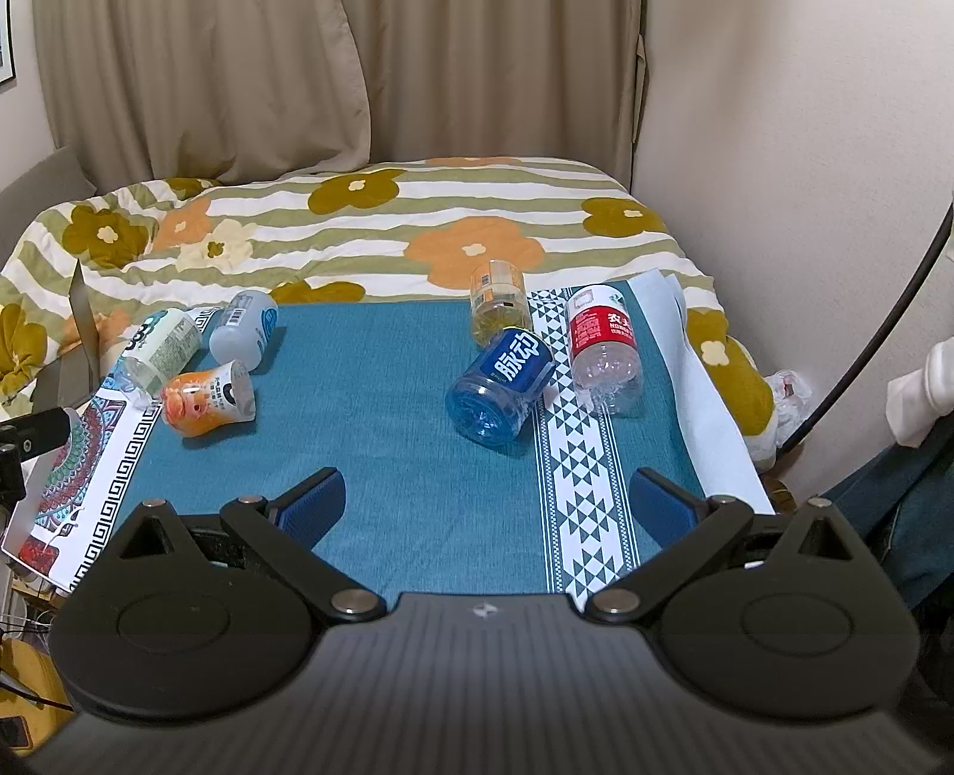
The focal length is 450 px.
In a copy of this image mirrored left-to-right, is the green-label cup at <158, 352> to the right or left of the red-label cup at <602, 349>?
right
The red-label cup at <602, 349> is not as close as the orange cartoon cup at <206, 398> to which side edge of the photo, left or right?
left
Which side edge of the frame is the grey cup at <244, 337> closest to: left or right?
left
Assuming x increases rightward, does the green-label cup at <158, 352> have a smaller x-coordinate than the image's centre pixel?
yes
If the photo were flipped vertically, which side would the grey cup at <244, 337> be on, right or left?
left
